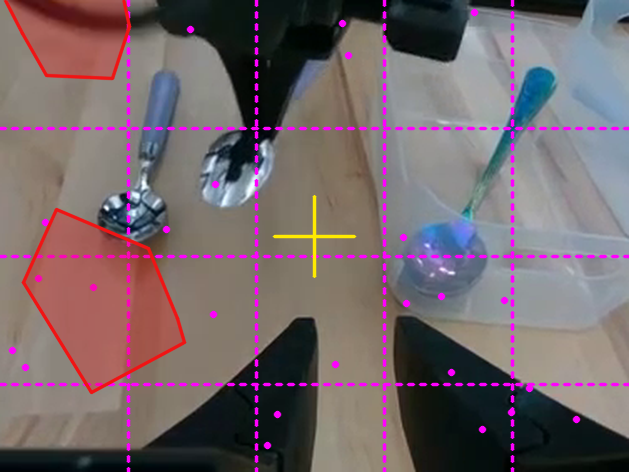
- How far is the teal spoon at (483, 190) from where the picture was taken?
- 35.0cm
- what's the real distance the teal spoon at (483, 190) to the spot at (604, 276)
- 10.7cm
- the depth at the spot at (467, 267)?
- 25.4cm
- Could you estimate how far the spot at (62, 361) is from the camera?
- 23.5cm
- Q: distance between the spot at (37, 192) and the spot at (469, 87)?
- 32.8cm
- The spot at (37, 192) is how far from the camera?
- 29.5cm
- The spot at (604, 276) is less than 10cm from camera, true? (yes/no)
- no
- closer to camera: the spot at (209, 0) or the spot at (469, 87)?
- the spot at (209, 0)
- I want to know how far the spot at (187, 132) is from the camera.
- 34.8cm
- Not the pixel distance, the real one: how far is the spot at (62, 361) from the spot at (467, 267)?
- 18.8cm
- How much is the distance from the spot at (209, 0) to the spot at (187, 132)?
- 16.9cm
